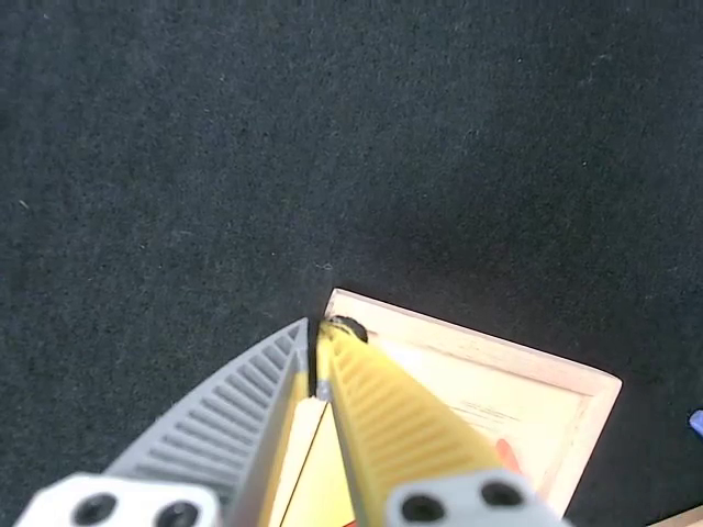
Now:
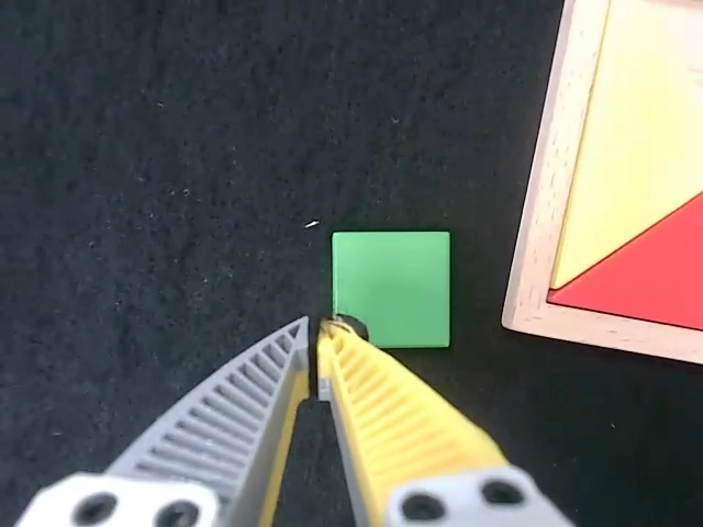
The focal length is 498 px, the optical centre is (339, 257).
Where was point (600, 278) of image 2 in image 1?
out of view
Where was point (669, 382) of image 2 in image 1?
out of view
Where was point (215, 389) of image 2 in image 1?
on the gripper
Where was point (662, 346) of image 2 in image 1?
out of view
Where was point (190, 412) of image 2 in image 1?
on the gripper
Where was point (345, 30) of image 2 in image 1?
[139, 343]
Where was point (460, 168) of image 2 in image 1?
hidden
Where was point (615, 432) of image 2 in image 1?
out of view
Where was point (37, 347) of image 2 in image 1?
out of view
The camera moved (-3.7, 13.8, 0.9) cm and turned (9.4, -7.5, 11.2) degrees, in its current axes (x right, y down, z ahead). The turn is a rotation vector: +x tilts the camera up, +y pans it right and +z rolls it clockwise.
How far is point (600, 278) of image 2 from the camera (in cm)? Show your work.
Match in image 1: out of view, so can't triangulate
Depth ≈ 15.5 cm
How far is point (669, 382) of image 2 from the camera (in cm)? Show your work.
Match in image 1: out of view, so can't triangulate
Depth ≈ 16.0 cm
